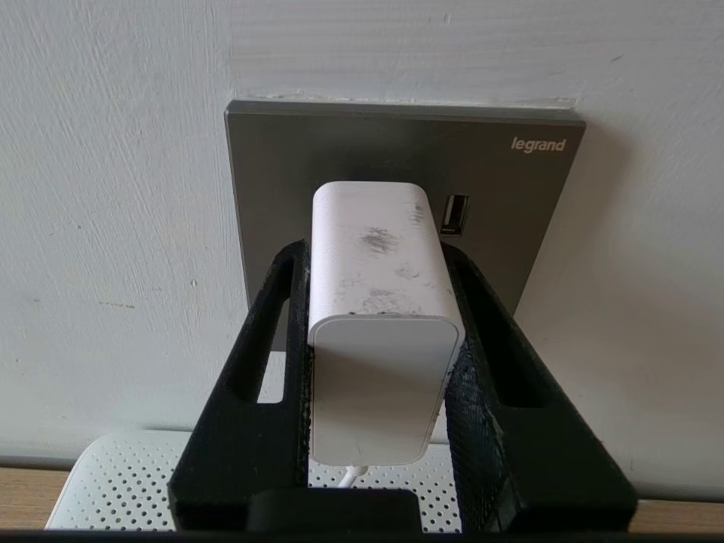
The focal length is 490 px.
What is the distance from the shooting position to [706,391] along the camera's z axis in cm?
19.5

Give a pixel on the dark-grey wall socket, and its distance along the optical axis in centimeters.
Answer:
(403, 142), 11.6 centimeters

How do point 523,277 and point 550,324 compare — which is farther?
point 550,324

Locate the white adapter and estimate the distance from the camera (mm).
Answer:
[380, 302], 92 mm

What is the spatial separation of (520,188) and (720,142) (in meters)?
0.050

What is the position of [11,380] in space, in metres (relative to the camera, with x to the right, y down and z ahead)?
(-0.148, 0.046, 0.195)

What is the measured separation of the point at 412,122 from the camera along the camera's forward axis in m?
0.113

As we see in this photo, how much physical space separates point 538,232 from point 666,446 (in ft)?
0.498

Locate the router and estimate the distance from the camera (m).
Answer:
(124, 483), 0.197 m

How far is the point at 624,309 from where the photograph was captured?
16.4 cm

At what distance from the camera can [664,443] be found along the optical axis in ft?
0.722

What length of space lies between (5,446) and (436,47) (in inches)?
10.43

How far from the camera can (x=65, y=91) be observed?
11.7 cm

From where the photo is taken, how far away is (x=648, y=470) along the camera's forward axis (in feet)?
0.776

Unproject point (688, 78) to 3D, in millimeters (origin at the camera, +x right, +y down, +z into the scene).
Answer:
(74, -44, 115)

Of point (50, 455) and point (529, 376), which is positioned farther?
point (50, 455)

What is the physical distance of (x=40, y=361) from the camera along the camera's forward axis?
0.187m

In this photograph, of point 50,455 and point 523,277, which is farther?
point 50,455

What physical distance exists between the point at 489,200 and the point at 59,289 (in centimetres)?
14.2

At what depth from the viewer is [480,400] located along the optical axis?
82 mm
